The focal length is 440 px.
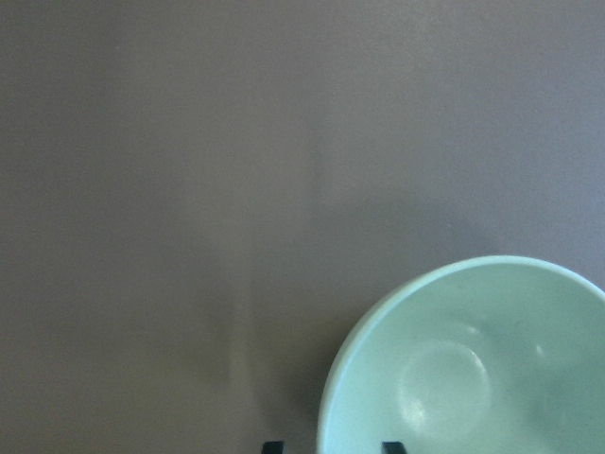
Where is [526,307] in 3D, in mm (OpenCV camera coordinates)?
(96, 34, 190)

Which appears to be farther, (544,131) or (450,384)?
(544,131)

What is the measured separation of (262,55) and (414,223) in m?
0.111

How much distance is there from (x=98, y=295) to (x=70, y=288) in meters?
0.013

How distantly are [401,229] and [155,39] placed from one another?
5.83 inches

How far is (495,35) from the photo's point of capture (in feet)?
0.757

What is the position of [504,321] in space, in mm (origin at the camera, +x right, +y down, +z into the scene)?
(90, 41, 196)

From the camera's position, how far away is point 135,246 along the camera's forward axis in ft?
0.657

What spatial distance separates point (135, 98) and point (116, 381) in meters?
0.129

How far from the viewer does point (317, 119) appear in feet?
0.705

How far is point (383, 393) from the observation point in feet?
0.653

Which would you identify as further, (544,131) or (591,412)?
(544,131)

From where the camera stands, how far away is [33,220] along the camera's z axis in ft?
0.638

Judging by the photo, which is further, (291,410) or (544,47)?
(544,47)

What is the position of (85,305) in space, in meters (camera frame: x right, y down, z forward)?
(-0.097, 0.034, 0.196)

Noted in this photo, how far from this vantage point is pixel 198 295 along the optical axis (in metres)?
0.203

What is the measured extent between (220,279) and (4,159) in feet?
0.358

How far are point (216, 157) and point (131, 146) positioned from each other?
0.125ft

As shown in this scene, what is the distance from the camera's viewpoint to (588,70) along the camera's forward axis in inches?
9.38

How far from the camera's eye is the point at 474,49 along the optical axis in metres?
0.229

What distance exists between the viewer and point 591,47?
239 millimetres
